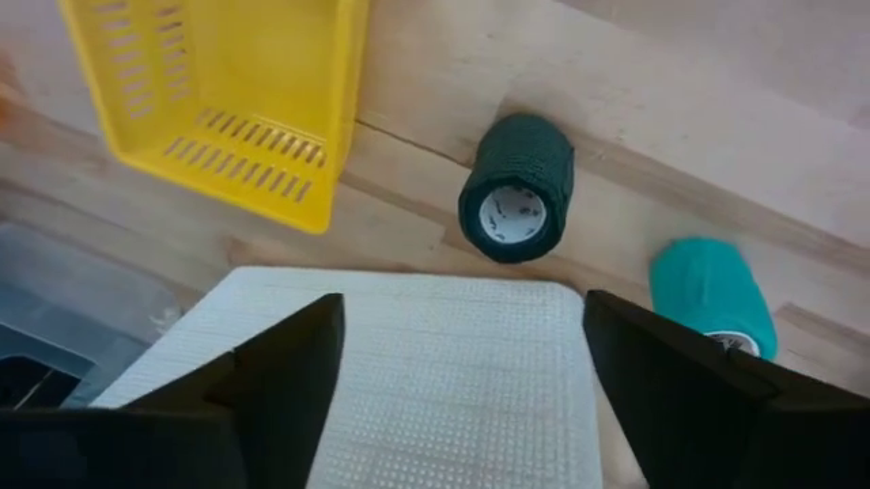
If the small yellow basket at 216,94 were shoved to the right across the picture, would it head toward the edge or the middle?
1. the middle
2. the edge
1.
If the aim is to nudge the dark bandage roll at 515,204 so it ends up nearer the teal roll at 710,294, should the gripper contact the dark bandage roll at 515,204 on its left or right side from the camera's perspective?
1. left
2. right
1.
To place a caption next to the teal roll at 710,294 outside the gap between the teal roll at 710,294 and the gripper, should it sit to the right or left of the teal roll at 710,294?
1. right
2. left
1.
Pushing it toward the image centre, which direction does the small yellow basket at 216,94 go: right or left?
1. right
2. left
1.
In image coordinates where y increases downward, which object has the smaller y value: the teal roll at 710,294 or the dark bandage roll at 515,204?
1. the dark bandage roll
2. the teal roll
1.
